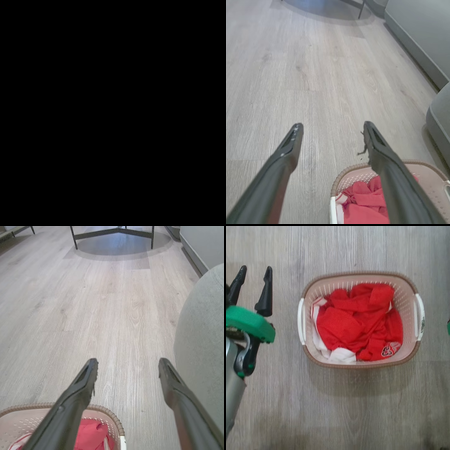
does the basket near (21, 417) exceed 17 centimeters in distance from the camera
yes
How far from the camera would you say pixel (48, 246) is? (Unit: cm) Leave out the unit.
170.5
What is the distance between the basket near (21, 417) and pixel (149, 359), measured point to point? (Unit: cm) Leave out the unit.
39.1
Pixel (114, 268) vs pixel (149, 359): is the first one farther from the camera?
yes
From where this photo was taken, how far away is pixel (122, 362)? (Unit: cm) Leave out the unit.
55.0
What is the true 3D distance from pixel (17, 376) to pixel (48, 246)? (Unit: cm) Leave out the unit.
162.0
